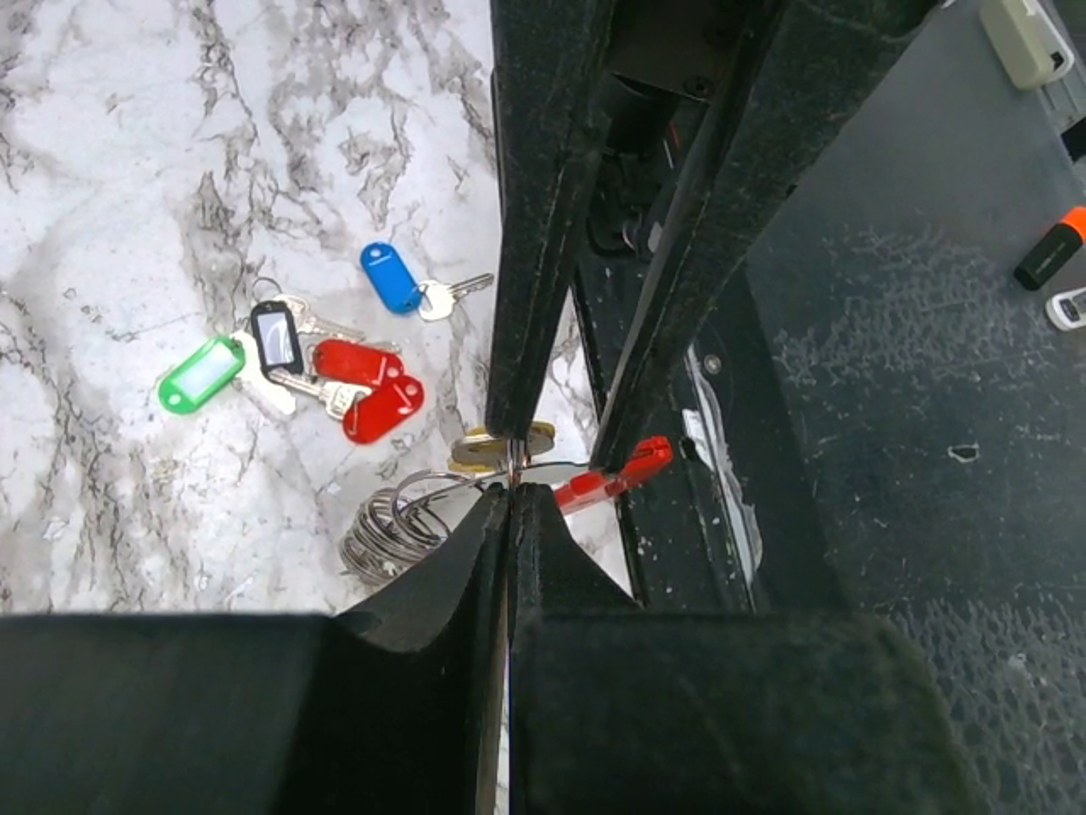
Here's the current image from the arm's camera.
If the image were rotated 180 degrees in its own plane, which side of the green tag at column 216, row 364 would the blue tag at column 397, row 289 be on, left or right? Left.
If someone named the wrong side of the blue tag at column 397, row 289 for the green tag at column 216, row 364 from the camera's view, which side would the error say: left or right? Right.
